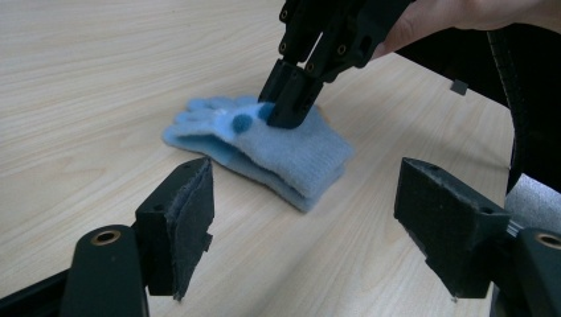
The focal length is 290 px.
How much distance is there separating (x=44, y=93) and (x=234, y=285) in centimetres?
21.0

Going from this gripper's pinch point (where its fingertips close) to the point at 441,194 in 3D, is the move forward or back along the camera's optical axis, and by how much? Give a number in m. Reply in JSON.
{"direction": "back", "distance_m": 0.035}

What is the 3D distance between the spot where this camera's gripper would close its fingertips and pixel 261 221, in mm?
79

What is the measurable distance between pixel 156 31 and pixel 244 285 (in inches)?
12.14

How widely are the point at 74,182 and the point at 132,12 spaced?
0.27 meters

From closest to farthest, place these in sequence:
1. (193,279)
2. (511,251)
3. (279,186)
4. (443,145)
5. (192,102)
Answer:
(511,251) < (193,279) < (279,186) < (192,102) < (443,145)

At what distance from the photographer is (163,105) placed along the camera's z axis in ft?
0.80

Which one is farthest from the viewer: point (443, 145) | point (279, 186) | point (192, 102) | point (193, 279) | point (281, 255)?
point (443, 145)

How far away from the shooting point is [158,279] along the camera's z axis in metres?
0.07

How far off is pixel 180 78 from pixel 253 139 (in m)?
0.14

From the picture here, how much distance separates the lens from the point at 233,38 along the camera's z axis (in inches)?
14.30

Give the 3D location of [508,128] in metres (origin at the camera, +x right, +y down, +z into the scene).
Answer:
(0.288, -0.038, 0.359)

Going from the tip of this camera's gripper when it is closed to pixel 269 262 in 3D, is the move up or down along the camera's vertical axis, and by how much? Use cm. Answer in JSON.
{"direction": "down", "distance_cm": 5.2}

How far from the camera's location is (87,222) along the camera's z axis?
0.16 m

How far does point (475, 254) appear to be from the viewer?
0.07 meters

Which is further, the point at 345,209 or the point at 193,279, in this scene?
the point at 345,209

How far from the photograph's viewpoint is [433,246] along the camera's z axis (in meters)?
0.08

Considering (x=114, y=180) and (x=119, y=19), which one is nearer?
(x=114, y=180)

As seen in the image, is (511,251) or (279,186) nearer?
(511,251)

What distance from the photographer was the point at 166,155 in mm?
204

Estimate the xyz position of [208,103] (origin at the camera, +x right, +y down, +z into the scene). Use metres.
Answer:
(-0.061, -0.047, 0.243)

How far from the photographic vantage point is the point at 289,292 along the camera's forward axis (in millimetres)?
155

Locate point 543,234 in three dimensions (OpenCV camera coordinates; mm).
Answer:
(58, 17, 63)

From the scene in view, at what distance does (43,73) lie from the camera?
9.31 inches

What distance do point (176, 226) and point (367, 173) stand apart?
0.20 metres

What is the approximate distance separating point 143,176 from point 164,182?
12.2 centimetres

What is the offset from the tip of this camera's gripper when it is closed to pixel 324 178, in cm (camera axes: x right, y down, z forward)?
(2.0, 0.6, 8.3)
